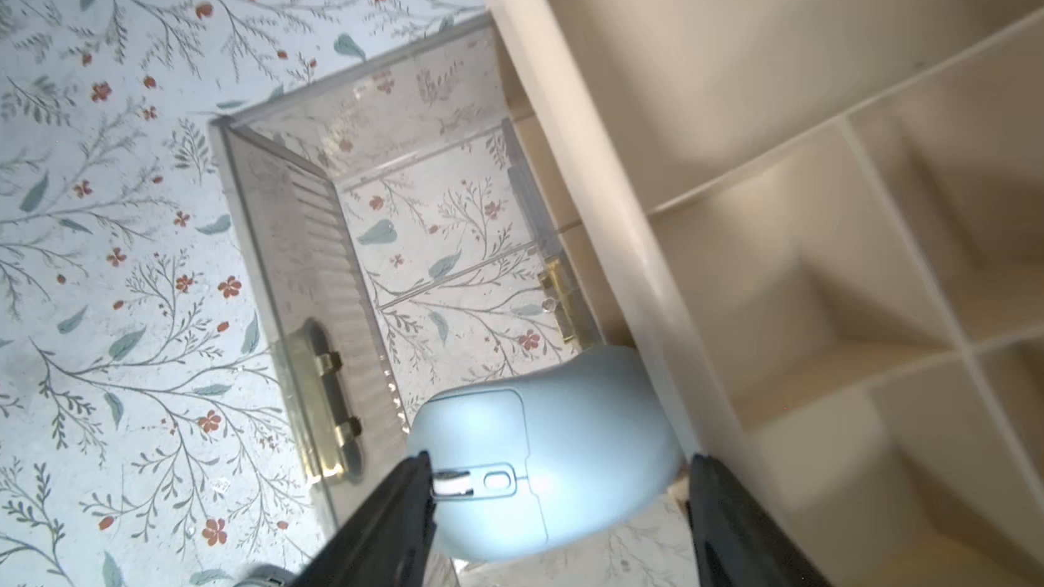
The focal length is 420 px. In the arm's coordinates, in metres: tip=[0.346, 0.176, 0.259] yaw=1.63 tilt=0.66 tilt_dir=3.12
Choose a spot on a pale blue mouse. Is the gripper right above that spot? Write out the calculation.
Pale blue mouse: pixel (567, 414)
Going straight down, the gripper lands at: (558, 432)
Gap right in the picture ≈ 0.002 m
Gap up in the picture ≈ 0.006 m
Picture right, in the arm's axes = (cos(yaw), sin(yaw)) = (cos(1.63), sin(1.63)) = (-0.059, 0.998)
Picture up, in the arm's axes = (-sin(yaw), cos(yaw)) = (-0.998, -0.059)
Move = gap right * picture right + gap up * picture up = 0.002 * (-0.059, 0.998) + 0.006 * (-0.998, -0.059) = (-0.006, 0.002) m
Target = tip + move = (0.346, 0.176) + (-0.006, 0.002) = (0.340, 0.178) m
Length of the move = sqrt((-0.006)^2 + 0.002^2) = 0.006 m
Lined up (within 0.02 m)? 0.006 < 0.02, so yes
